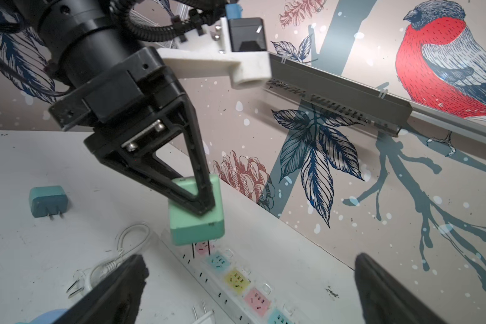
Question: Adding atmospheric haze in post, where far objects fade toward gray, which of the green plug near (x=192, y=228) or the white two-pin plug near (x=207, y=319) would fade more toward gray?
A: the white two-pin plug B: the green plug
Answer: A

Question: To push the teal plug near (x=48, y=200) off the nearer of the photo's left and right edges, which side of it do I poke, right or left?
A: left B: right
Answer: B

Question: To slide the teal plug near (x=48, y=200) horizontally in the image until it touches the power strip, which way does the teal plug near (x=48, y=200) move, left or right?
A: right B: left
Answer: A

